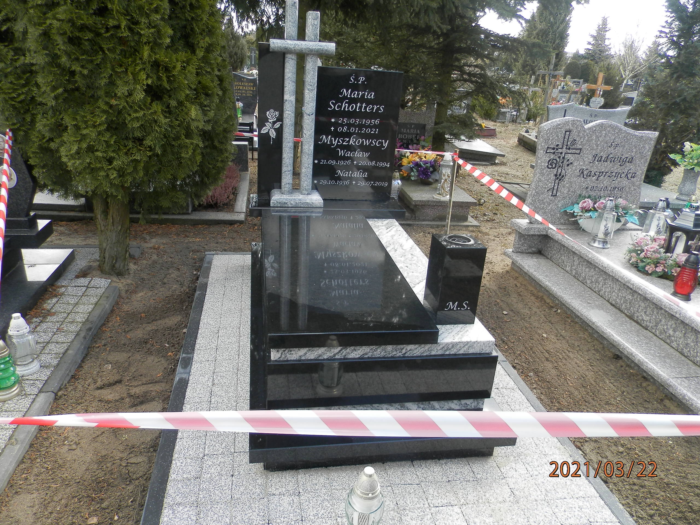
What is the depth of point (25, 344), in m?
2.063
